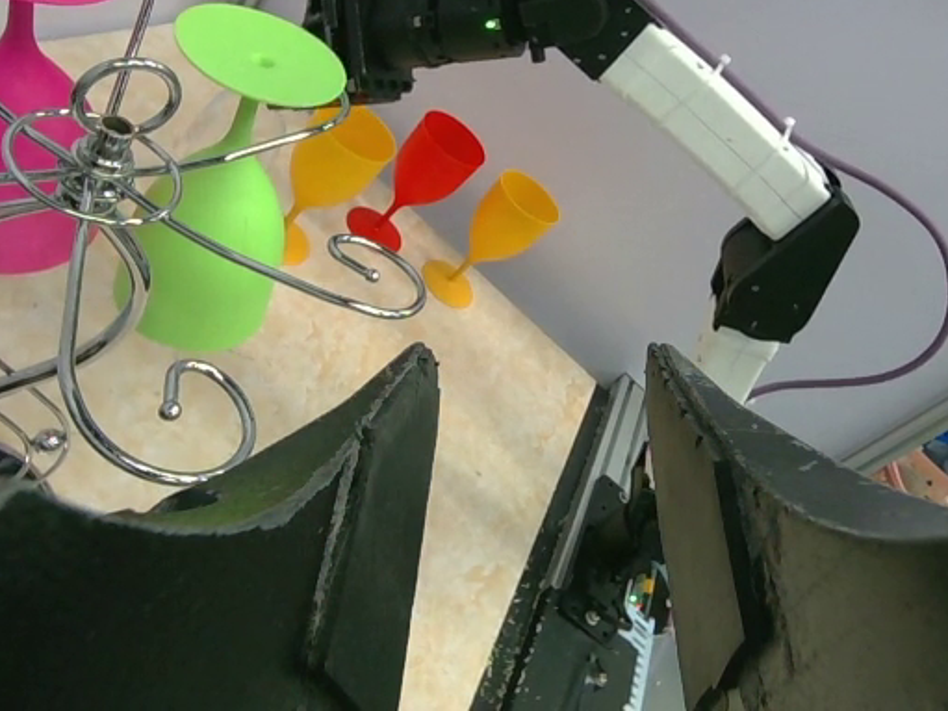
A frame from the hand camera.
Query: From the wrist camera view, is the rack at <93, 177> on the gripper's left side? True or false?
Result: true
Query: How far forward, along the gripper's axis, is the rack at <93, 177> from the tips of the jaws?
Result: About 101 mm along the axis.
